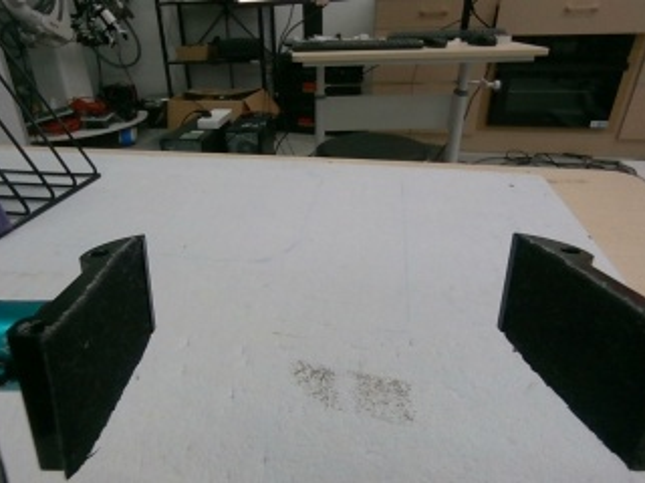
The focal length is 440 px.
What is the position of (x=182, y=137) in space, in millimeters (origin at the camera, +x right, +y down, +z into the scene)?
(-532, -394, 1614)

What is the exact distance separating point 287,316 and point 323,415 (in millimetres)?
65

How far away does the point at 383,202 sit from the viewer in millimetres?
363

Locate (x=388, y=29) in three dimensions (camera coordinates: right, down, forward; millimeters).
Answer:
(344, -1138, 2373)

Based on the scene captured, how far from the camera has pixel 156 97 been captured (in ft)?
10.44

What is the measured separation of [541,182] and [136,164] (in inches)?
15.55

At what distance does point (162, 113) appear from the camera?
3063 mm

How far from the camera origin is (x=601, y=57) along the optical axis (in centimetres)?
232.5

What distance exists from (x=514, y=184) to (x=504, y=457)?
289mm

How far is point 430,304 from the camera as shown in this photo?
244 mm

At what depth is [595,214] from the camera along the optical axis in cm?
39.3

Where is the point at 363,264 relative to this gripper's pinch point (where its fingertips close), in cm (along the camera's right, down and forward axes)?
(2.7, 0.8, 16.7)

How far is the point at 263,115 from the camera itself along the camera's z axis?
198.8cm

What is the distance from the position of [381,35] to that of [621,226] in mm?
2298

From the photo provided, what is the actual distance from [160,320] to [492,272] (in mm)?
195

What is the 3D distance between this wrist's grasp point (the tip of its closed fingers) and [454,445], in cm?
10.3

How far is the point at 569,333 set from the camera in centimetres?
8.8

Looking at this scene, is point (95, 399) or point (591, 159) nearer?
point (95, 399)

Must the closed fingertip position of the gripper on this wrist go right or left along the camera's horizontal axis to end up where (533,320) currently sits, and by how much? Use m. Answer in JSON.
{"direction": "right", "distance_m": 0.047}

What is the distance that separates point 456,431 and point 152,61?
352.5 cm

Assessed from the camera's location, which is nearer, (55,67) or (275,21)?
(55,67)

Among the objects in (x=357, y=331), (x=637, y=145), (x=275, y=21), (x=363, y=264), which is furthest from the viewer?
(x=275, y=21)

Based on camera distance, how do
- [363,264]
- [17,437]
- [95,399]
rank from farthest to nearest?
[363,264] > [17,437] > [95,399]

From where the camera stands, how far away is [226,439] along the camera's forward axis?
16.5cm

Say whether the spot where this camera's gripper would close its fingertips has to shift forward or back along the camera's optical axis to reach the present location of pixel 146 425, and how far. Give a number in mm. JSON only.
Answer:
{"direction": "forward", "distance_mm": 56}

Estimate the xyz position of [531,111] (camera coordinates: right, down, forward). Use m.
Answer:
(1.129, -0.711, 2.498)

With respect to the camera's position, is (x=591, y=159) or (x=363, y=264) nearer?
(x=363, y=264)
